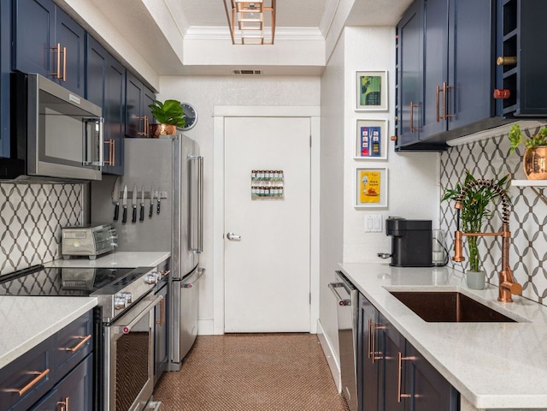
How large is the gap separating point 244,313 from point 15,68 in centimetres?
299

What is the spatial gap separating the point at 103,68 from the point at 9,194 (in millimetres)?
963

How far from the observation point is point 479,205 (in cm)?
210

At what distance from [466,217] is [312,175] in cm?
216

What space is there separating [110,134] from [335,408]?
7.44ft

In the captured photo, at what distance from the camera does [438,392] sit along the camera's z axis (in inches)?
49.5

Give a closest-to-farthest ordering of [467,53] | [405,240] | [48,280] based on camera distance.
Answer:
[467,53] < [48,280] < [405,240]

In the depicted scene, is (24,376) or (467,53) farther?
(467,53)

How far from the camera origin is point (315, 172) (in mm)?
4203

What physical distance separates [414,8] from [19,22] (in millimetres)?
1973

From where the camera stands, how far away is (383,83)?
2.92 meters

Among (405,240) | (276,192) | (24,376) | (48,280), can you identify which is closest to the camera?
(24,376)

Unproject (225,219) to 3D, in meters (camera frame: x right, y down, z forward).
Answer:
(-0.45, 0.13, 4.22)

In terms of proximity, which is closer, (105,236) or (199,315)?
(105,236)

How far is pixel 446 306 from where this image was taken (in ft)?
6.93

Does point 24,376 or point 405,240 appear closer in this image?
point 24,376

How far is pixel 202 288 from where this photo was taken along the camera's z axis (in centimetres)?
422

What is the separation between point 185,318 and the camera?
3.54 m

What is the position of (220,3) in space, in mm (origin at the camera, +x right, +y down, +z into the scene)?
(-391, -1472, 3305)

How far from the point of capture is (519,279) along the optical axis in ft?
6.54

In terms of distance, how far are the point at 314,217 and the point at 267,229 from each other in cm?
45

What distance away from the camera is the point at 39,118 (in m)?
1.86

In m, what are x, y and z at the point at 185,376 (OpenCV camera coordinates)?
(-0.64, 1.25, 3.30)
